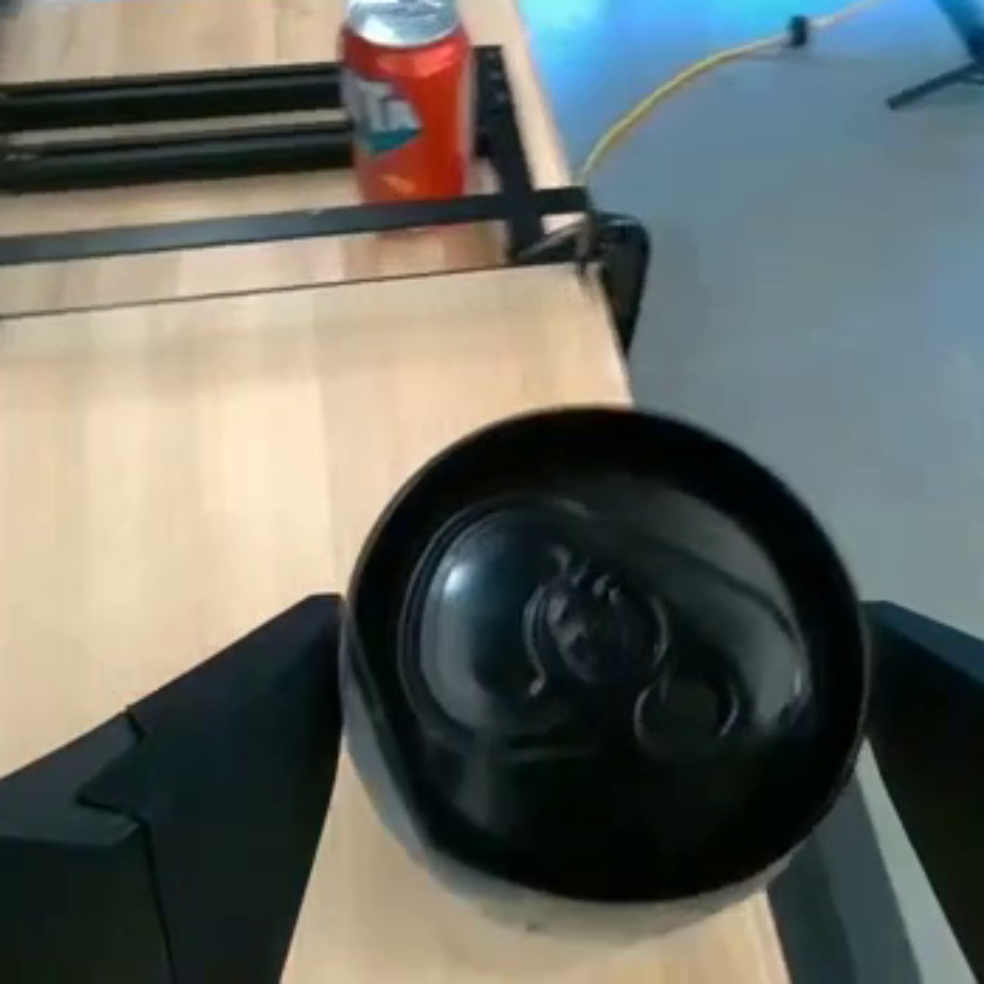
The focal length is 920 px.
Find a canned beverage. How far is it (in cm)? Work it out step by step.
Location: (401, 49)
Edges: (345, 91), (472, 91)
Apparent size = 472 - 345 = 127 px
True size ≈ 6.2 cm
Distance from the camera = focal length × true size / apparent size = 920 × 6.2 / 127 = 44.9 cm
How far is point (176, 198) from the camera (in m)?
0.53
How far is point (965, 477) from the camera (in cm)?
150.7
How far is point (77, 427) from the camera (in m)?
0.28
